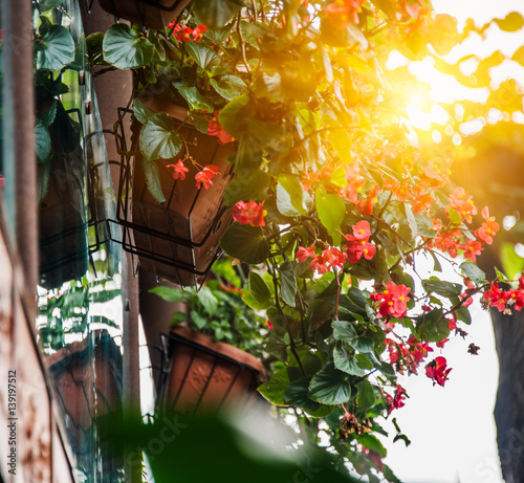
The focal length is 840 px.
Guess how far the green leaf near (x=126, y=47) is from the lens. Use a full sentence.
The camera depth at the green leaf near (x=126, y=47) is 105.2 cm.

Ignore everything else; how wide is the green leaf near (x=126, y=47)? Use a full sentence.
From the image, the width of the green leaf near (x=126, y=47) is estimated at 6.4 cm.

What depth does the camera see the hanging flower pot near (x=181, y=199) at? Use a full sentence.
The hanging flower pot near (x=181, y=199) sits 120.0 cm from the camera.

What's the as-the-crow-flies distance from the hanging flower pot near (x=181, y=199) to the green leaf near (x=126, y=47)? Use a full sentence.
The real-world distance between the hanging flower pot near (x=181, y=199) and the green leaf near (x=126, y=47) is approximately 24.2 cm.

